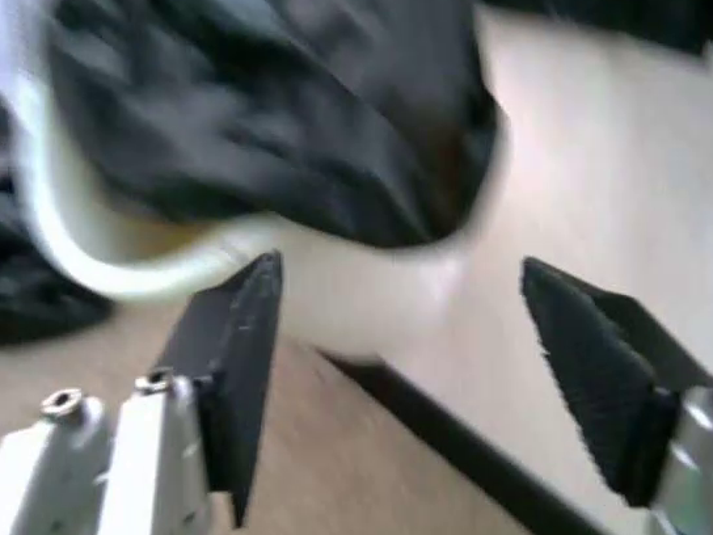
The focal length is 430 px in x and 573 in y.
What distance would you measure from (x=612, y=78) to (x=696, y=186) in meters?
0.096

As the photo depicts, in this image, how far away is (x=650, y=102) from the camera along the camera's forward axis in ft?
1.176

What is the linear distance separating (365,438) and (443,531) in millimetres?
146

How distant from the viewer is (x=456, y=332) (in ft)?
1.706

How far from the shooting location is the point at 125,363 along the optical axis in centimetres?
59.9

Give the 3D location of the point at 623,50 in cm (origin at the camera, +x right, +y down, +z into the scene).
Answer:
(22.7, -13.9, 36.3)

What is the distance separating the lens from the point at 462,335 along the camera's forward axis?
0.515m

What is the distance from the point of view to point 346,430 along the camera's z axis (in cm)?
61.2

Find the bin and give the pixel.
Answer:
[367,293]

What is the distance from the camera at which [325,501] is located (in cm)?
51.7

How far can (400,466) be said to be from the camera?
57.8 cm

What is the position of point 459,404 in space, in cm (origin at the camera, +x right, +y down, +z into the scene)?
(13.0, 13.0, 53.5)

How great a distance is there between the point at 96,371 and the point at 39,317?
3.96 inches

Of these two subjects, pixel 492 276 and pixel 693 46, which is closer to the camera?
pixel 693 46

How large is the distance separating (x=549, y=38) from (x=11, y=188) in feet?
2.513

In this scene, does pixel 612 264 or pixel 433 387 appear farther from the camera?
pixel 433 387

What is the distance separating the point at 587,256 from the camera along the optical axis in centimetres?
40.7

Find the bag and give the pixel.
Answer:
(264, 105)

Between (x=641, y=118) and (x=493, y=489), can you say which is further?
(x=493, y=489)
